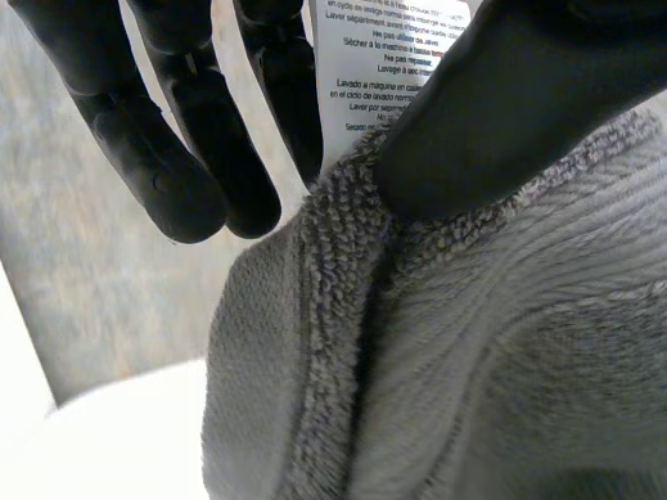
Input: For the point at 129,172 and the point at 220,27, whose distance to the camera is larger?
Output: the point at 220,27
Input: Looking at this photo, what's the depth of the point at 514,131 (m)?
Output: 0.070 m
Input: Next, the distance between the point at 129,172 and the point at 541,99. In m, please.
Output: 0.091 m
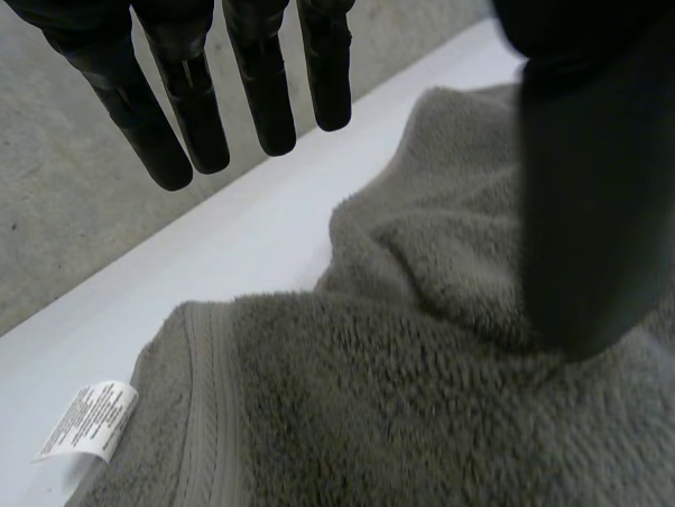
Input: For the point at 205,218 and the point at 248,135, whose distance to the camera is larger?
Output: the point at 248,135
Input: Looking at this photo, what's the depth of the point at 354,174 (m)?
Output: 0.445 m
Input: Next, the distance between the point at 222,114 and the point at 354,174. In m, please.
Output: 0.288 m
